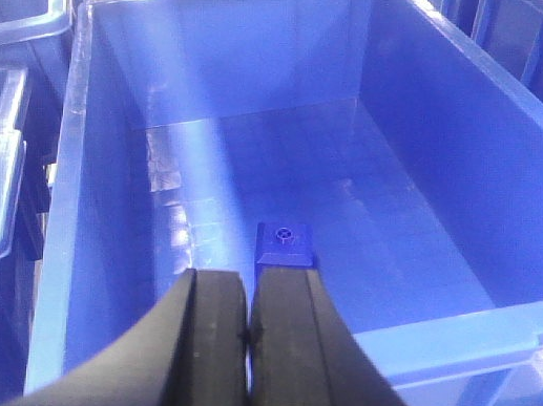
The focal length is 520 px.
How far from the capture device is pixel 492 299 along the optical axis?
45.2cm

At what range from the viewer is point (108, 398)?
68 mm

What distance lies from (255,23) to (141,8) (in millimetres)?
128

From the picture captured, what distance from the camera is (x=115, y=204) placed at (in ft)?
1.460

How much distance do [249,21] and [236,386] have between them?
1.819 ft

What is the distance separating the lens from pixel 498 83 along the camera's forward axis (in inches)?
16.02

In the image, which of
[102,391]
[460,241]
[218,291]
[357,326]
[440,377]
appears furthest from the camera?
[460,241]

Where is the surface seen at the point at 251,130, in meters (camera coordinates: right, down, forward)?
(-0.025, -0.090, 0.649)

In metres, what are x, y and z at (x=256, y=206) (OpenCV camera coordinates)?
(-0.015, 0.003, 0.547)

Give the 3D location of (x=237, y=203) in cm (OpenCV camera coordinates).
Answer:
(-3.5, 0.0, 55.0)

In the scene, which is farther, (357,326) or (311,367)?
(357,326)

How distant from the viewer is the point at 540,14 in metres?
0.530

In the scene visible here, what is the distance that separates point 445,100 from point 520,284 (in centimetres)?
17.0

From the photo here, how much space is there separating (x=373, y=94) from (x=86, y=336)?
0.466 m

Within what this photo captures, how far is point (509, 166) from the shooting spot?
0.406 metres

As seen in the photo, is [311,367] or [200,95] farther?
[200,95]

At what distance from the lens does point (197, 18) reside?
1.875 feet

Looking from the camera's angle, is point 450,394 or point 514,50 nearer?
point 450,394

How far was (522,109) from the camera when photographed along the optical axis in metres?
0.384

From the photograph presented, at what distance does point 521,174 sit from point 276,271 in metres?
0.333

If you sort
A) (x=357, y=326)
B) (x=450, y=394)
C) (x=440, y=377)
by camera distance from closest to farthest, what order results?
(x=440, y=377) < (x=450, y=394) < (x=357, y=326)

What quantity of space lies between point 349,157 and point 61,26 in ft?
1.091

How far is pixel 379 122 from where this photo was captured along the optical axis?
634 millimetres
